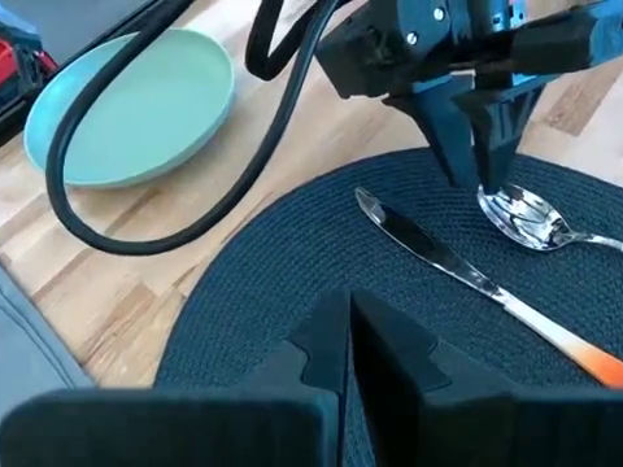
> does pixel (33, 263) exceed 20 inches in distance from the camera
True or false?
false
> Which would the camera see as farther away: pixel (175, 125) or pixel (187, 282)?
pixel (175, 125)
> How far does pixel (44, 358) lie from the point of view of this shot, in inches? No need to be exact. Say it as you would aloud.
twelve inches
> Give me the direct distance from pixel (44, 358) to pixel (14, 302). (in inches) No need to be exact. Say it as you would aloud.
two inches
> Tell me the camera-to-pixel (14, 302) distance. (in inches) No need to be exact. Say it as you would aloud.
thirteen inches
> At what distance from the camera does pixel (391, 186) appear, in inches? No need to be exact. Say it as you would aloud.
thirteen inches
